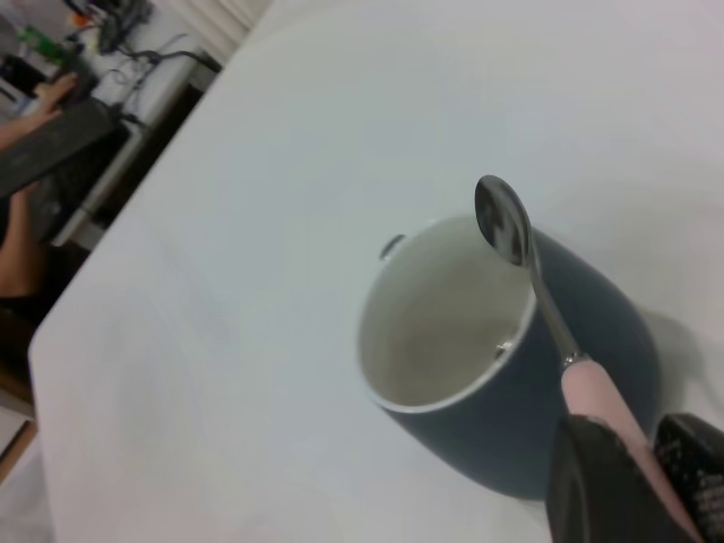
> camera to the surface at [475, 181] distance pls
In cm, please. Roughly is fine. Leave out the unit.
40
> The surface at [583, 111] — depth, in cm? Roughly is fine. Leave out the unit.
36
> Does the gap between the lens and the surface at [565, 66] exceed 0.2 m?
yes
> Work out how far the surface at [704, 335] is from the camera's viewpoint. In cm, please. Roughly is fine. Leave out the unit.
26
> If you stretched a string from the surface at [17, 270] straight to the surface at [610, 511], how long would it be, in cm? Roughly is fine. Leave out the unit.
172
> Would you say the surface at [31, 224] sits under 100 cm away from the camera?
no
